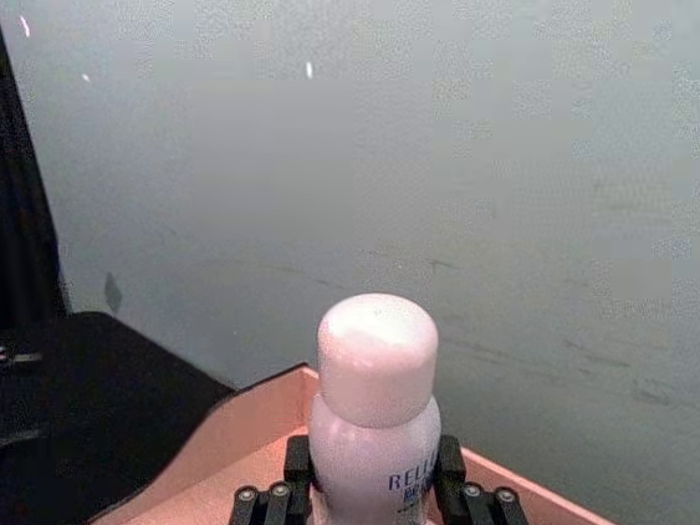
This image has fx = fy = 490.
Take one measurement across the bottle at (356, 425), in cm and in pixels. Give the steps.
True span ~ 3.8 cm
Edge pixels: (308, 427), (439, 423)
Apparent span = sqrt((439 - 308)**2 + (427 - 423)**2) = 131 px
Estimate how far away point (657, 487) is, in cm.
30.9
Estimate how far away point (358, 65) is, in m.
0.370
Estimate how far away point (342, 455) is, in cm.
13.4
